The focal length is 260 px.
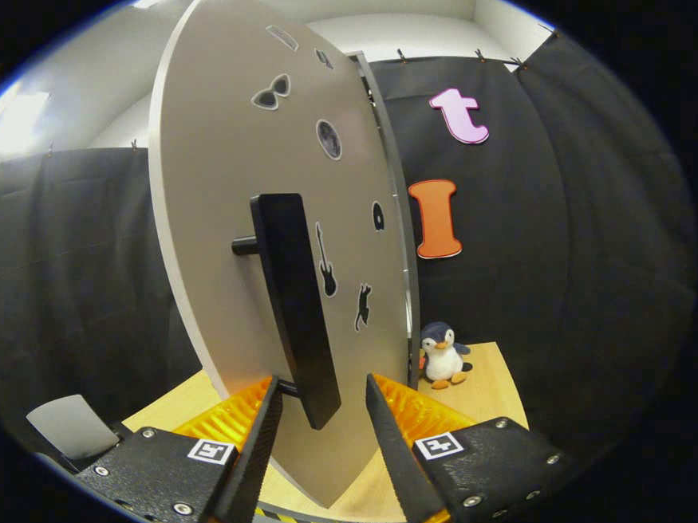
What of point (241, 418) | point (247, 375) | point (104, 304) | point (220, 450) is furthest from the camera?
point (104, 304)

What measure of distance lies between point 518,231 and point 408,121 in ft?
2.287

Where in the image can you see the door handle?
[297,308]

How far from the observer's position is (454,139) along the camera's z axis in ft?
3.045

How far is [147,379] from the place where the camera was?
86.7 cm

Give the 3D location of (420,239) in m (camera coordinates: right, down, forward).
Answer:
(0.301, -0.106, 1.063)

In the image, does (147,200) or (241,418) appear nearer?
(241,418)

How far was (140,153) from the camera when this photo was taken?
0.926 m

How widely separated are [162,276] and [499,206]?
156.1 cm

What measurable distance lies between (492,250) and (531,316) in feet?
1.303

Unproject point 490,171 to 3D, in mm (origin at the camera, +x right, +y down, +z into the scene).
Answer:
(606, -431, 924)

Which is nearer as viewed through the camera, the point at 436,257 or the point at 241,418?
the point at 241,418

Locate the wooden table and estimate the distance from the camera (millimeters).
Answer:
[486,380], 599 millimeters

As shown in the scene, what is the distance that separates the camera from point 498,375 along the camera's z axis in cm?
60.3

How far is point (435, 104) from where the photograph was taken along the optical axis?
2.947 ft

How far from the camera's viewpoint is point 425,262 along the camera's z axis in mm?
1073

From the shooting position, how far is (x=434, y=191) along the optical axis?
0.998 m

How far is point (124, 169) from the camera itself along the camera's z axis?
86.0cm

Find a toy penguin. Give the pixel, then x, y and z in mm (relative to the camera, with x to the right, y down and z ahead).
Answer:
(444, 355), at (282, 301, 672)

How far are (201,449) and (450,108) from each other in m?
1.280

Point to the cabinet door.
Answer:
(246, 213)
